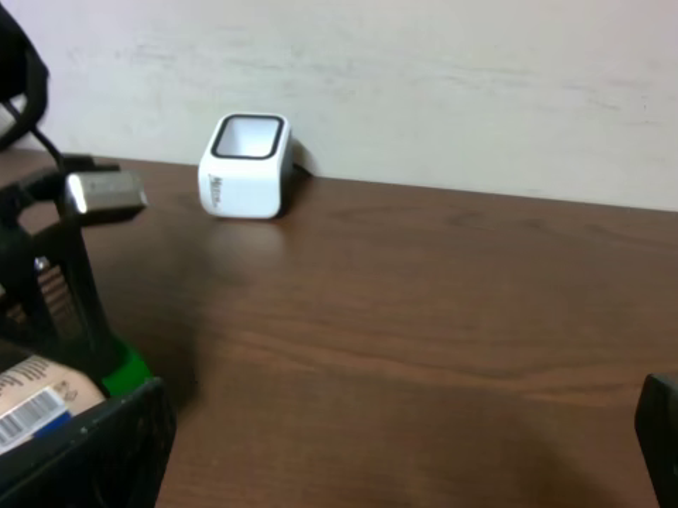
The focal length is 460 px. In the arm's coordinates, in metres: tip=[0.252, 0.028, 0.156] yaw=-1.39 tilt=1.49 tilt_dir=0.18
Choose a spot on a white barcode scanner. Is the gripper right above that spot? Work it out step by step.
White barcode scanner: pixel (245, 164)
Where the gripper would land: below the picture
Offset right in the picture: about -0.165 m
Offset up in the picture: about 0.399 m
Picture right, in the arm's axes = (cos(yaw), sin(yaw)) = (cos(-1.39), sin(-1.39)) = (0.180, -0.984)
Picture up, in the arm's axes = (-sin(yaw), cos(yaw)) = (0.984, 0.180)
Move = offset right * picture right + offset up * picture up = -0.165 * (0.180, -0.984) + 0.399 * (0.984, 0.180) = (0.363, 0.234) m
Goal = tip + move = (0.252, 0.028) + (0.363, 0.234) = (0.615, 0.262) m
Distance to move = sqrt(0.363^2 + 0.234^2) = 0.432 m
Lined up (within 0.02 m)? 0.432 >= 0.02, so no
